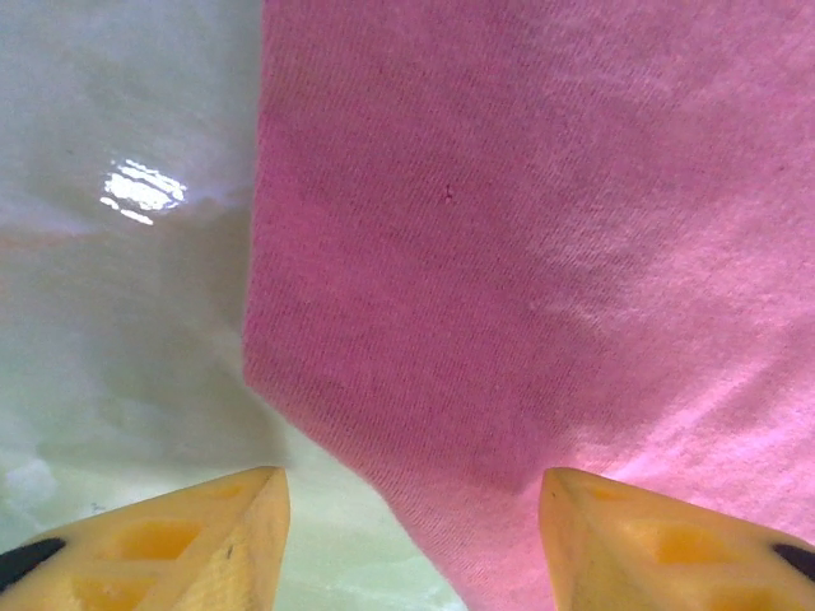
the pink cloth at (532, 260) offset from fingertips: Right by 2.0 cm; up by 3.8 cm; forward by 1.0 cm
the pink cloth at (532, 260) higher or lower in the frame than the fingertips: Higher
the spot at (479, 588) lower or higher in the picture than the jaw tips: Lower
